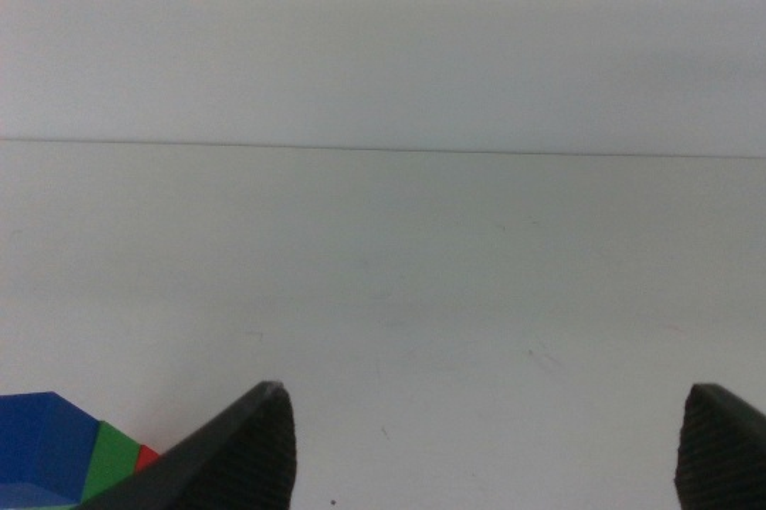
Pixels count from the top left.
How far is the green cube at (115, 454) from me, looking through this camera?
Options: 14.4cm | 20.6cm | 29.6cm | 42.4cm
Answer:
42.4cm
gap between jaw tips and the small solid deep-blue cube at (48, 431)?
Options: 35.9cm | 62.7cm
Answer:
35.9cm
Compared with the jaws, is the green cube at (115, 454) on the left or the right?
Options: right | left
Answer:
left
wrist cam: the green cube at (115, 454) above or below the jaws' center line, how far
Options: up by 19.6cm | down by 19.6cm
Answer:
down by 19.6cm
